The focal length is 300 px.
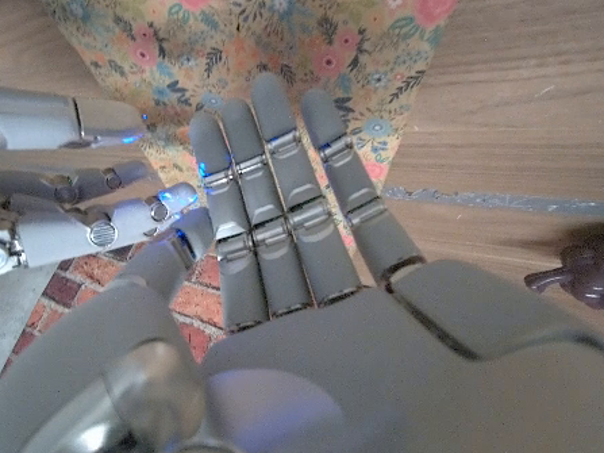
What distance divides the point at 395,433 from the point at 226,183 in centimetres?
9.2

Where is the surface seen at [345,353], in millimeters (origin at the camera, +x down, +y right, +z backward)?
(25, 8, -65)

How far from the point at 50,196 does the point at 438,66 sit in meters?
0.242

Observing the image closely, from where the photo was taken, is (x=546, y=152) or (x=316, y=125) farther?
(x=546, y=152)

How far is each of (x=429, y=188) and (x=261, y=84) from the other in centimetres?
21.2

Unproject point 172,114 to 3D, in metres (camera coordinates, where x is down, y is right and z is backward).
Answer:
(-0.082, -0.103, -0.227)

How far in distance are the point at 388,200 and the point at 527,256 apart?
5.86 inches

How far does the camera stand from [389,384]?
0.058 meters

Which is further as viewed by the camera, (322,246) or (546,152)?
(546,152)

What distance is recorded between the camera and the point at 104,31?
0.578ft

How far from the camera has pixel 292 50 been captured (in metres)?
0.180

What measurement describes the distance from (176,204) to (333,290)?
0.366 ft

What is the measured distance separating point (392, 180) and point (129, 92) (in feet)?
0.757

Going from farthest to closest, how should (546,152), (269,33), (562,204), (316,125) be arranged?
(562,204), (546,152), (269,33), (316,125)

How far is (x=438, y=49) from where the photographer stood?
0.187 m

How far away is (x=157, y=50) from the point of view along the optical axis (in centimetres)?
18.4

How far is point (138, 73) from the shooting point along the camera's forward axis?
0.653ft

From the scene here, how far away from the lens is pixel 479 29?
0.176 m

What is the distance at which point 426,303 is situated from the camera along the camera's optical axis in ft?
0.237

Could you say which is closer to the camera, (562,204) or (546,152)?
(546,152)

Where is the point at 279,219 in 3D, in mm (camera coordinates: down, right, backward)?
(-2, -10, -114)

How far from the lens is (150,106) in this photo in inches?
8.80

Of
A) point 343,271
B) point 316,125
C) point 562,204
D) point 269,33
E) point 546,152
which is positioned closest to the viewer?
point 343,271
